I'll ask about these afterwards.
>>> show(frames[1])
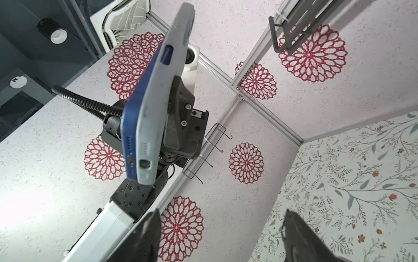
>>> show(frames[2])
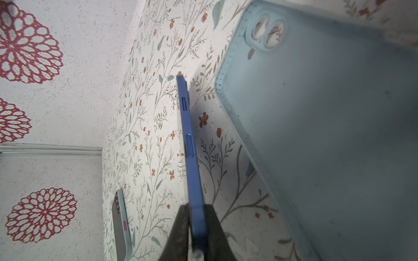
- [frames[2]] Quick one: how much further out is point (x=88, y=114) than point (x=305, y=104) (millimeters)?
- Something like 535 mm.
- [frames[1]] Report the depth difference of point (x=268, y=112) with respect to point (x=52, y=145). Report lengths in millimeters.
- By about 167 mm.
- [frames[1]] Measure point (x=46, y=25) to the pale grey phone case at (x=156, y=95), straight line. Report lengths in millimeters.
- Roughly 2435 mm in a straight line.
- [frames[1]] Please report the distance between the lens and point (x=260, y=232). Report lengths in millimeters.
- The depth is 819 mm.
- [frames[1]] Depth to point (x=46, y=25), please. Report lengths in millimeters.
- I'd say 1821 mm.
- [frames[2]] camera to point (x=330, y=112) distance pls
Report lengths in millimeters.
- 65 mm from the camera.
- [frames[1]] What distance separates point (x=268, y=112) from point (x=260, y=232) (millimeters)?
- I'd say 491 mm.
